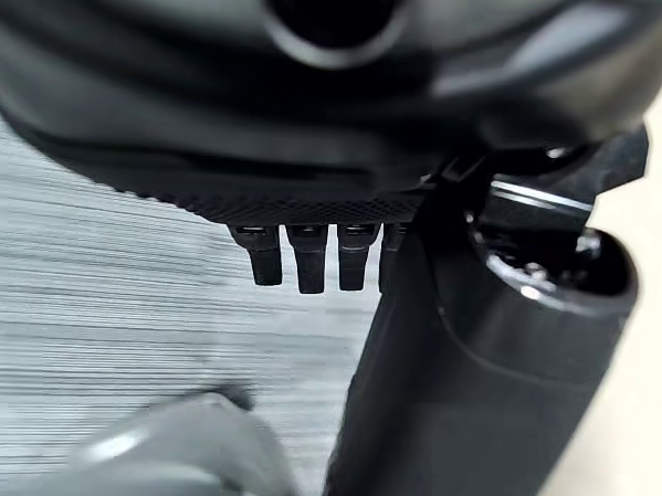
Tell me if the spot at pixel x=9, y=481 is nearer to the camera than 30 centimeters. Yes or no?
no

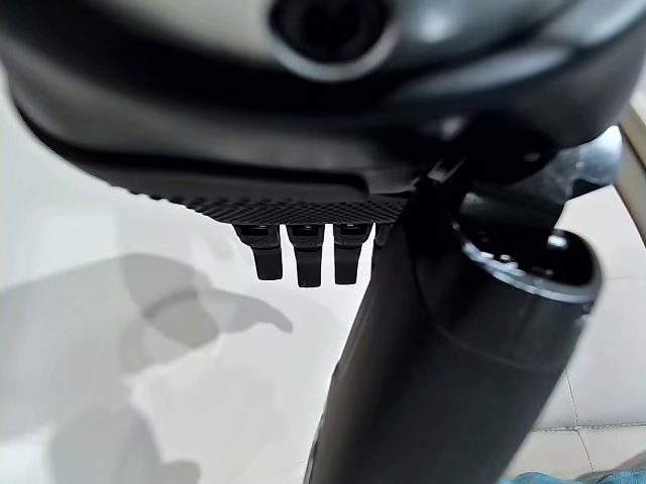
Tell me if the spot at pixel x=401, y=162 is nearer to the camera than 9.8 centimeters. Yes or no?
yes

